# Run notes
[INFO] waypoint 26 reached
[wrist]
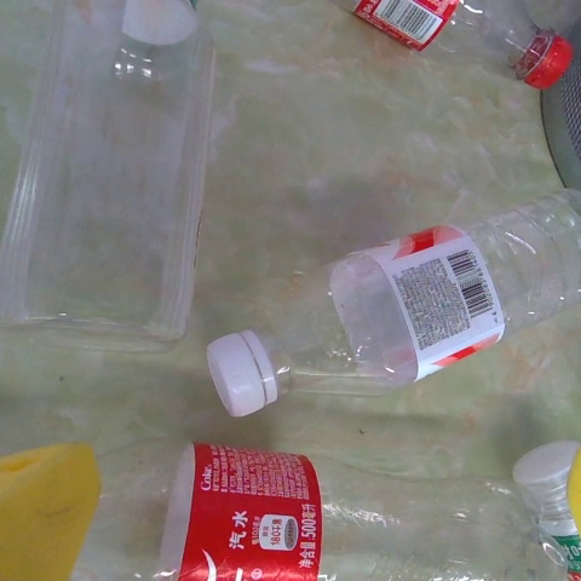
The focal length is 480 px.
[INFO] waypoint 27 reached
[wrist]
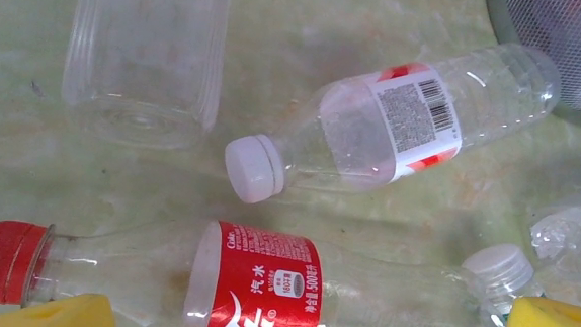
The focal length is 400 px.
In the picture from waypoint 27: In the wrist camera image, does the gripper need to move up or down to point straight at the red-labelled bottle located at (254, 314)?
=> Down
